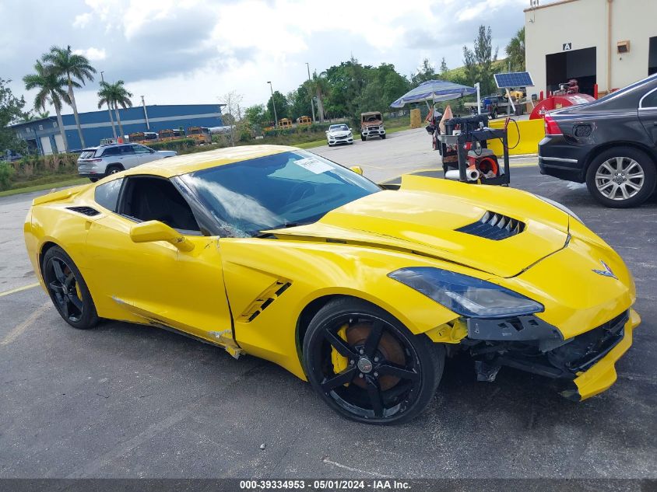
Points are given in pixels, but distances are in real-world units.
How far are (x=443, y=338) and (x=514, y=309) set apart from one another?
0.32 meters

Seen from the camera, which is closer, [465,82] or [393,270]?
[393,270]

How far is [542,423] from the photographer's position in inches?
96.7

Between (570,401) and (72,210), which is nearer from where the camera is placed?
(570,401)

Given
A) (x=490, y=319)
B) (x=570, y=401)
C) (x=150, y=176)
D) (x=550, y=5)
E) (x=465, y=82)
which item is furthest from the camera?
(x=465, y=82)

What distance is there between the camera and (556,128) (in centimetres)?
657

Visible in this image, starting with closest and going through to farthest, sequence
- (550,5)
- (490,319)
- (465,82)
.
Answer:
(490,319) < (550,5) < (465,82)

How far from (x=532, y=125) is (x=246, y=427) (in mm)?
12627

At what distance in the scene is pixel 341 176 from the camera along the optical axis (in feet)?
12.6

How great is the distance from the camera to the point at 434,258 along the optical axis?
8.09 feet

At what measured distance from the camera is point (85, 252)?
12.9 ft

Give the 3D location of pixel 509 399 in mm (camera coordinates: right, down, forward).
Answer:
(914, 778, 2661)

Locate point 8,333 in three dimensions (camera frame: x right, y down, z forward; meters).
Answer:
(-2.77, 0.76, 4.58)

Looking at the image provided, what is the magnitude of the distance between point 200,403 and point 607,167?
217 inches

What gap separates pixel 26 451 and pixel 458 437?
2248mm

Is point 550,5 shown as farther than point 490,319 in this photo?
Yes

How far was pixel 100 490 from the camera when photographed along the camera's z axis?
2.41 meters

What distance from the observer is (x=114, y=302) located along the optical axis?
3884 mm

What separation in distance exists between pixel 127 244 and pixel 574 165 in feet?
17.5

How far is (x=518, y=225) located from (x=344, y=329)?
119cm

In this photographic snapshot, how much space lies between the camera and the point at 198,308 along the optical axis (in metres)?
3.17

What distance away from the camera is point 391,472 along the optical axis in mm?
2291

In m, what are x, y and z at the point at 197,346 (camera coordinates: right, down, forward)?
(-0.96, 0.73, 3.85)
